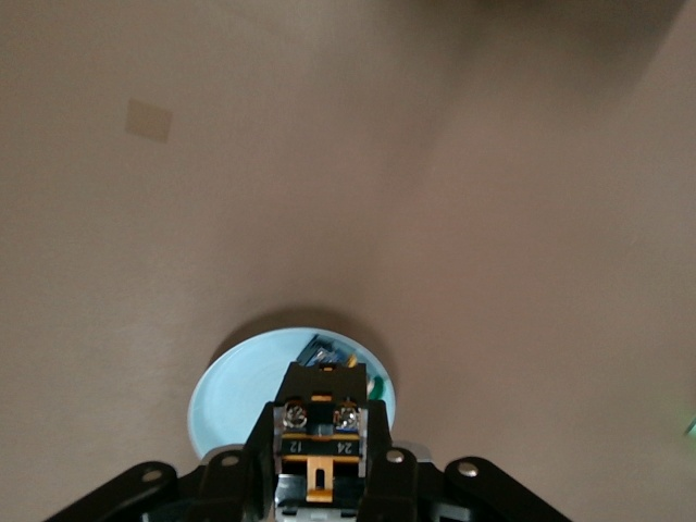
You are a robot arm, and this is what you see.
Taking depth into account, what's the distance between the blue plate at pixel (234, 386) and the small dark component at pixel (326, 355)?
approx. 0.094m

Taking depth into account, what's the distance between pixel (642, 471) and the orange switch at pixel (319, 418)?
approx. 0.554m

Taking depth into account, what's the distance between pixel (113, 390) and pixel (647, 501)?
approx. 0.627m

Taking depth into account, what's the distance between pixel (530, 435) and pixel (659, 477)?
approx. 0.202m

Taking depth into account, what's the distance between pixel (624, 305) and pixel (472, 112)?
approx. 0.255m

Find the depth of the orange switch at pixel (319, 418).
approx. 0.133m

Compared with pixel (659, 477), is the small dark component at pixel (326, 355) farther from the camera?
no

